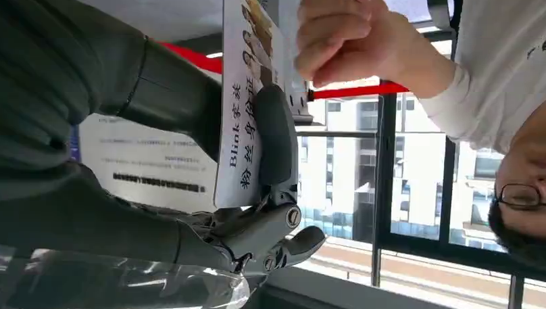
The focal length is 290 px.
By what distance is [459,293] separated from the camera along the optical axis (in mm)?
3194

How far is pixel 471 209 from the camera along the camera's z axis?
10.113 ft

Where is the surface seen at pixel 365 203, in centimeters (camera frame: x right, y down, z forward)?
(113.7, 60.2, 359.6)

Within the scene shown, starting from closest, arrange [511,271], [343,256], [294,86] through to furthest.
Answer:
[294,86] < [511,271] < [343,256]

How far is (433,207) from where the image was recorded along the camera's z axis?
325.7 cm

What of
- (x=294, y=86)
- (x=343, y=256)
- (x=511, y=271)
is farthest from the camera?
(x=343, y=256)

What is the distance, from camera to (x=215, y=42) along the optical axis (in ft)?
10.419

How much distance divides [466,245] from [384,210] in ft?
2.956

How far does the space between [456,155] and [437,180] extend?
1.089 feet

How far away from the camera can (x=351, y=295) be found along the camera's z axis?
3.322m

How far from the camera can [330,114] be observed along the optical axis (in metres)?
3.716

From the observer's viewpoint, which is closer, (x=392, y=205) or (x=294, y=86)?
(x=294, y=86)

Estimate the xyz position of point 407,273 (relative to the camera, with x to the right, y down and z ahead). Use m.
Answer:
(1.598, 1.420, 3.439)

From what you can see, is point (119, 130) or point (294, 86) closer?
point (294, 86)

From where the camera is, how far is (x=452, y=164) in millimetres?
3153

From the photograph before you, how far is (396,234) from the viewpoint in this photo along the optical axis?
3.447 m

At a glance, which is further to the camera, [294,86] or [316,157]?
[316,157]

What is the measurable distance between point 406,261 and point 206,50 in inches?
132.48

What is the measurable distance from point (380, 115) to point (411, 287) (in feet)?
6.801

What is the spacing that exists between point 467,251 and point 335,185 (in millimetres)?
1592

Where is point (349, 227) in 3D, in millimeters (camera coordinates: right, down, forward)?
(970, 935, 3720)

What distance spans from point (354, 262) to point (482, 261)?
4.525 feet

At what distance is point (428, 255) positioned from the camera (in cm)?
328.3
